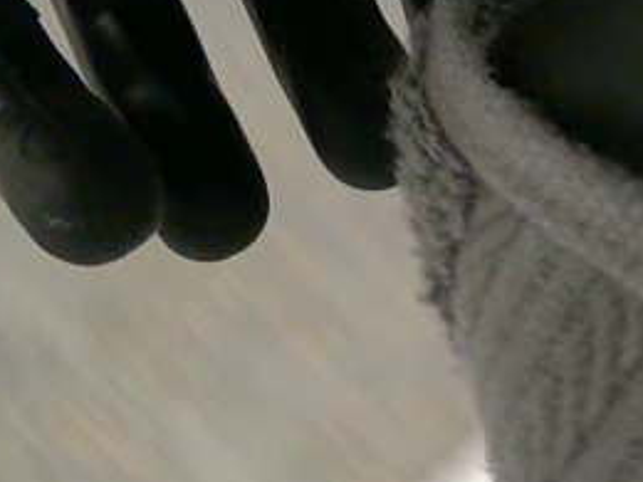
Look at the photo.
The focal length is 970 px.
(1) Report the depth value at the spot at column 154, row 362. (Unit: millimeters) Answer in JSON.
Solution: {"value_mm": 711}
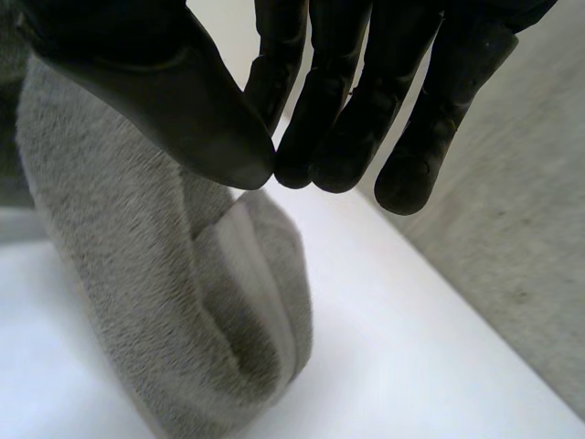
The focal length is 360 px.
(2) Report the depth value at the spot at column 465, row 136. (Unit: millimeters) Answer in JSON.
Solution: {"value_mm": 631}
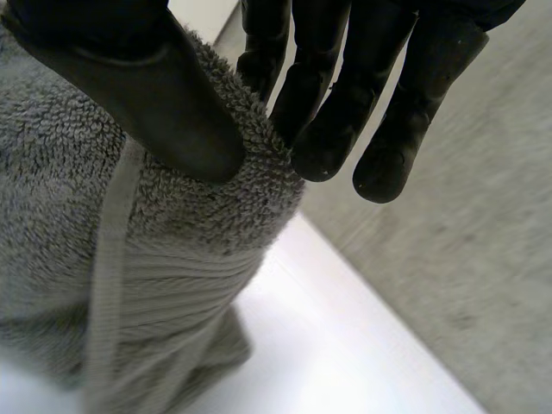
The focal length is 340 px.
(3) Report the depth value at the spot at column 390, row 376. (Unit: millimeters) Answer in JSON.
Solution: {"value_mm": 401}
